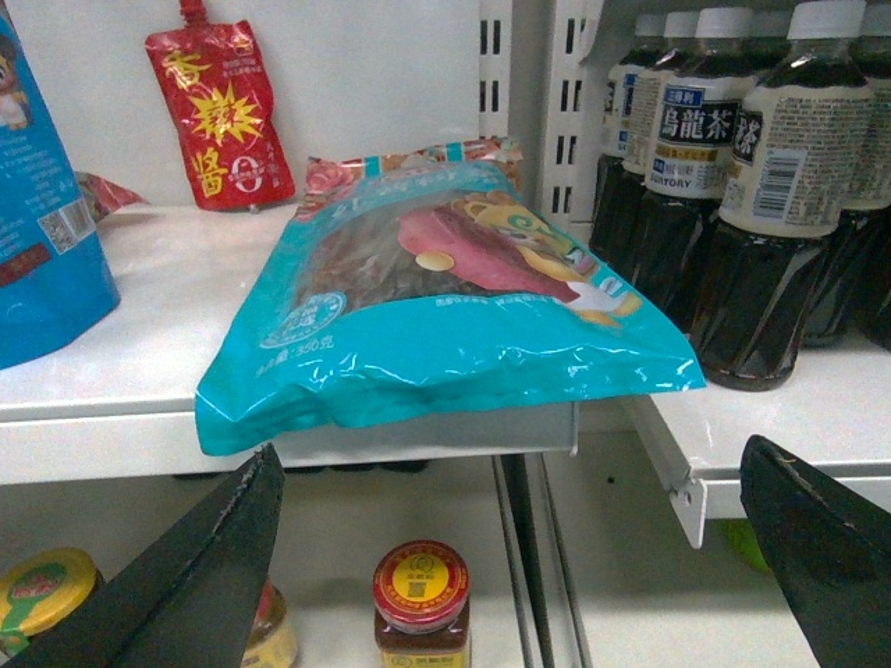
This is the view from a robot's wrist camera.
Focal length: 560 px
Prompt: To aim at the bottle @ x=802, y=118, where should the TCP go, across and up or down?
Response: Right: 16.3 cm / up: 3.0 cm.

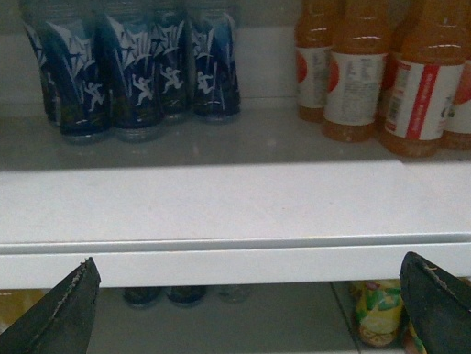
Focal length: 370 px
Prompt: To aim at the bottle @ x=364, y=34, where should the TCP go, across and up or down?
Response: Right: 15.7 cm / up: 1.9 cm.

